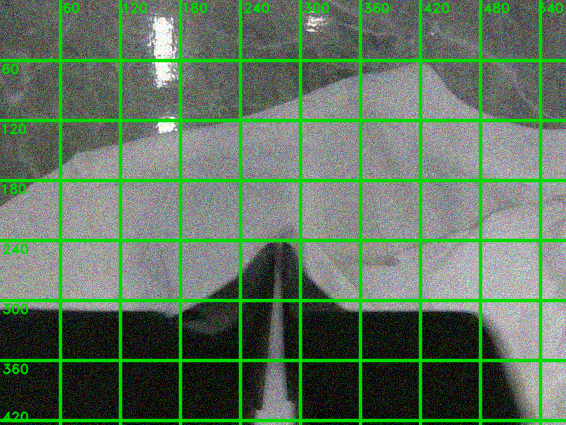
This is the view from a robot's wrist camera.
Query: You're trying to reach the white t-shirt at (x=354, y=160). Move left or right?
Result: right
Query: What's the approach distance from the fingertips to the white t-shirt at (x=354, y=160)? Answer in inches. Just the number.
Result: 1.6
